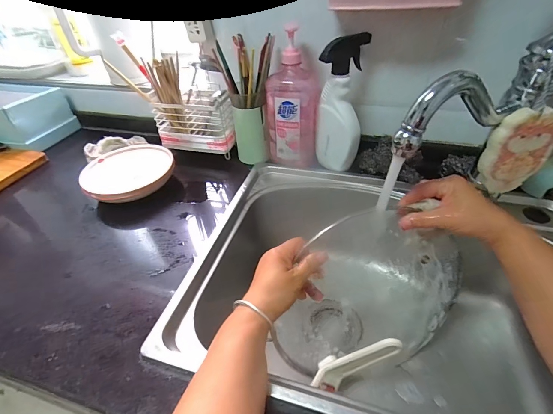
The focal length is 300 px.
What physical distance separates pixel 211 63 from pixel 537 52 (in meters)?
0.458

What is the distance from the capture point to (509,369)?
468mm

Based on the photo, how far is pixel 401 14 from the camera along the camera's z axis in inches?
18.68

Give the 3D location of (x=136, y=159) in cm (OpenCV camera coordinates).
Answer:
(-28.6, -9.7, 60.4)

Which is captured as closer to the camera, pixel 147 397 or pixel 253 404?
pixel 253 404

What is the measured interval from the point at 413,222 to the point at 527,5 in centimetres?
34.4

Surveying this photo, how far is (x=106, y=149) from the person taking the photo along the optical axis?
67.3cm

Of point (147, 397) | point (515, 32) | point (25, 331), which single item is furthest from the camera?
point (515, 32)

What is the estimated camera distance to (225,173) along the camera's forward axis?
70.9cm

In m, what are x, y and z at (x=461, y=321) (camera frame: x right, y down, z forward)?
(0.332, 0.205, 0.531)

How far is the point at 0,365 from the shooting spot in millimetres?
352

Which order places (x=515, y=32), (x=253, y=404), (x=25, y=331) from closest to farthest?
(x=253, y=404)
(x=25, y=331)
(x=515, y=32)

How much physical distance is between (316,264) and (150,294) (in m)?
0.240

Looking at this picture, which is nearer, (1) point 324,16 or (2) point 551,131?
(2) point 551,131

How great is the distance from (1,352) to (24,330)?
1.18 inches

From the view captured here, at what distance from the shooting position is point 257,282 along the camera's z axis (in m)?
0.358

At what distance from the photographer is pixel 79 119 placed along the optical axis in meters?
0.792

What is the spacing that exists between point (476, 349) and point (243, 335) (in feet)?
1.439

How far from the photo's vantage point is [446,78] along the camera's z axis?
300 mm

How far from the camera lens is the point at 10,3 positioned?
2.639 feet

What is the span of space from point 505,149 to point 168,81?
0.532 meters

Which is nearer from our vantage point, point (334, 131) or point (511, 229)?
point (511, 229)

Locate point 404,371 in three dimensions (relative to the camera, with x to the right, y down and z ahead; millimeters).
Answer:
(218, 281, 505)
